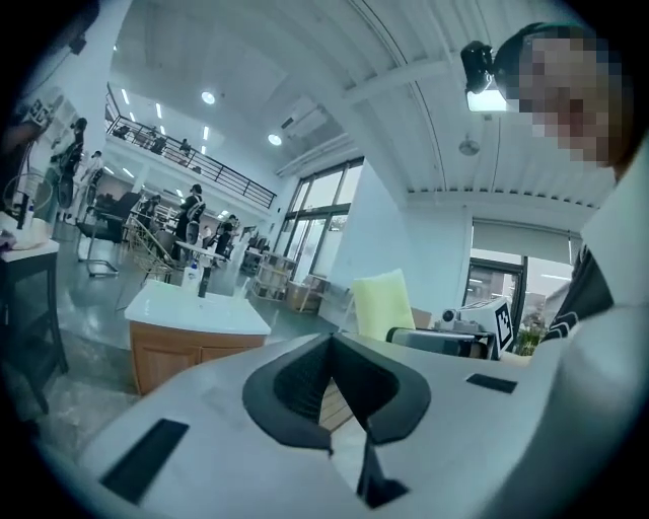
**Tell me the distance from the viewpoint to pixel 287,160. Answer in m.**
5.58 m

**Tell me the distance from the viewpoint to pixel 452,190. Answer in m.**
1.90 m

**Tell me the distance from the viewpoint to pixel 307,200. Answer in m.**
5.17 m

**Tell me the distance from the viewpoint to pixel 422,151. Answer in m.**
1.50 m

**Tell me the distance from the viewpoint to pixel 268,329. Answer in m.**
0.67 m

**Tell me the distance from the viewpoint to pixel 429,263. Answer in m.**
2.05 m

